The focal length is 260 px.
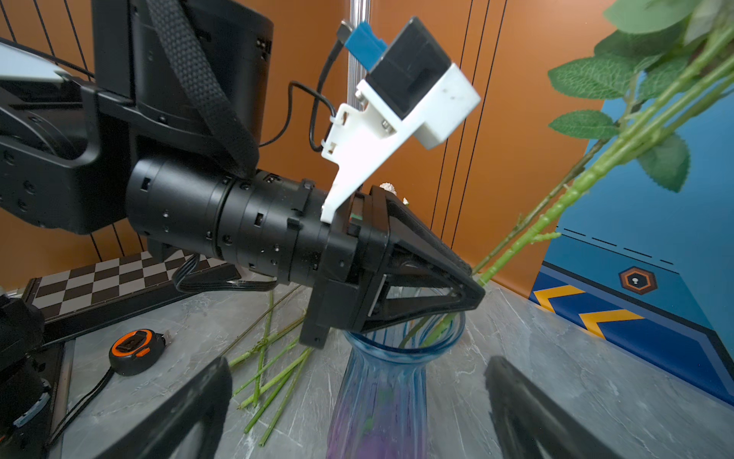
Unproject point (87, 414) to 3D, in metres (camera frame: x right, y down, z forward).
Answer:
(-0.333, 0.224, 0.317)

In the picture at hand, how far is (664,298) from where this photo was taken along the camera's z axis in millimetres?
431

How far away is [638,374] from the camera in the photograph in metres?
0.41

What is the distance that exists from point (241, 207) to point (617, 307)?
0.66 metres

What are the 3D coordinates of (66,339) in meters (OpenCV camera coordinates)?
(-0.456, 0.174, 0.403)

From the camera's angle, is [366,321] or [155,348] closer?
[366,321]

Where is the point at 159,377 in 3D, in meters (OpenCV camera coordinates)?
(-0.279, 0.206, 0.363)

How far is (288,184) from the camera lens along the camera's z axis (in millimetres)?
149

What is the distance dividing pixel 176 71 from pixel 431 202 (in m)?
0.70

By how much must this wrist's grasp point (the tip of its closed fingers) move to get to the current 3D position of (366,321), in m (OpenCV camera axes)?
(0.006, 0.004, 0.054)

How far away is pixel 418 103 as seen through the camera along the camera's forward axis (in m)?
0.12

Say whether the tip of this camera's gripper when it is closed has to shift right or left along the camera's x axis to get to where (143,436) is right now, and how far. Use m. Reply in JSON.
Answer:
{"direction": "left", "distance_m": 0.050}

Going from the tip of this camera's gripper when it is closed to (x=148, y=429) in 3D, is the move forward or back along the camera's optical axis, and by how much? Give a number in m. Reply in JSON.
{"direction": "back", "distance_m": 0.031}

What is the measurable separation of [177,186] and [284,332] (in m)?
0.37

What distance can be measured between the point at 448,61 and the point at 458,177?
59.4 centimetres

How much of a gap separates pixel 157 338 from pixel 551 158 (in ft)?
2.44

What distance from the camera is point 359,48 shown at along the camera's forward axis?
4.72 inches

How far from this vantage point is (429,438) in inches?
12.43

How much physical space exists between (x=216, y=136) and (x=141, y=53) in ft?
0.13

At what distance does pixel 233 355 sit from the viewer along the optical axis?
0.40 m

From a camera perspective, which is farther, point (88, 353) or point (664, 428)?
point (88, 353)

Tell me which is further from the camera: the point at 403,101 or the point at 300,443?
the point at 300,443

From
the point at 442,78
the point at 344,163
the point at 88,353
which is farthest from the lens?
the point at 88,353

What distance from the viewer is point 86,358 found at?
1.250 feet

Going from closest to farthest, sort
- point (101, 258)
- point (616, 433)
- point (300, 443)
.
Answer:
point (300, 443)
point (616, 433)
point (101, 258)

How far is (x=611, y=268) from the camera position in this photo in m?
0.47

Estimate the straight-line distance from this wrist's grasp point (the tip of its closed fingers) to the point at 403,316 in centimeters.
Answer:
6.8
